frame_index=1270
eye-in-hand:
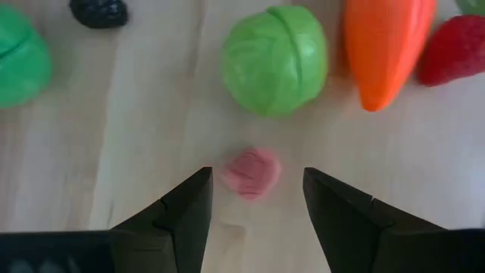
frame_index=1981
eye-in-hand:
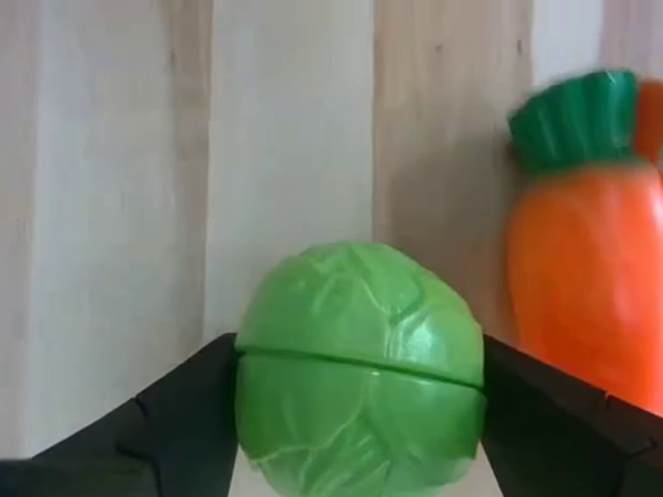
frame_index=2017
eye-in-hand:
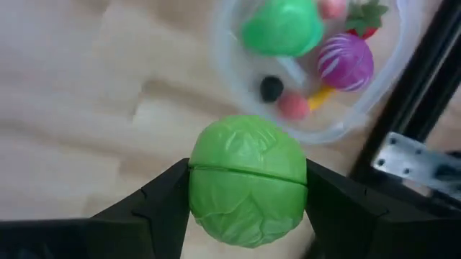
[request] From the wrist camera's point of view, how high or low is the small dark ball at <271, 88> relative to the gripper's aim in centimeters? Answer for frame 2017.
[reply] Up 1.2 cm
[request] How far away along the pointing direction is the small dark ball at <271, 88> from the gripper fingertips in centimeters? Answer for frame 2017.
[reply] About 14.3 cm
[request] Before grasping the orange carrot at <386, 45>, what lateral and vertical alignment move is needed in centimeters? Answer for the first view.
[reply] Right 5.4 cm / up 5.6 cm
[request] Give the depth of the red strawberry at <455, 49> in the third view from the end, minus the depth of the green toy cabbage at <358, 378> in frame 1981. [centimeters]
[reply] 3.9 cm
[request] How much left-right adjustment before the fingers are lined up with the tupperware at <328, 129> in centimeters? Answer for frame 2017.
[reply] Right 10.9 cm
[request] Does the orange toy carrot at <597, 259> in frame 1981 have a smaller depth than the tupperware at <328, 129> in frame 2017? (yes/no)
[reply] Yes
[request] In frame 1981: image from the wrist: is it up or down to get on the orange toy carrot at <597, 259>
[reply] Up
